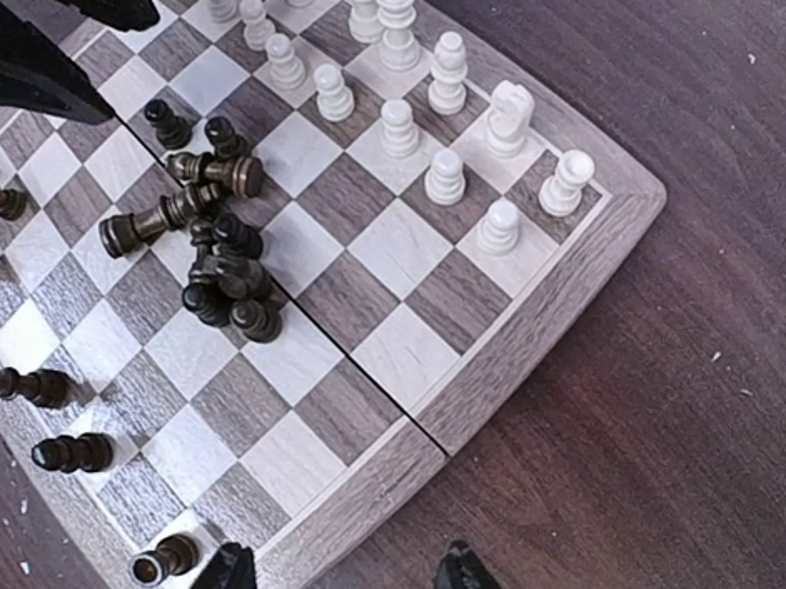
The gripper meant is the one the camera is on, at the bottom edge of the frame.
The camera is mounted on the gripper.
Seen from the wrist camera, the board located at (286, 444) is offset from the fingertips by 20 millimetres to the left.
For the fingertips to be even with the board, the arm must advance 99 millimetres.
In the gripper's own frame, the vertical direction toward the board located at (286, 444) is down.
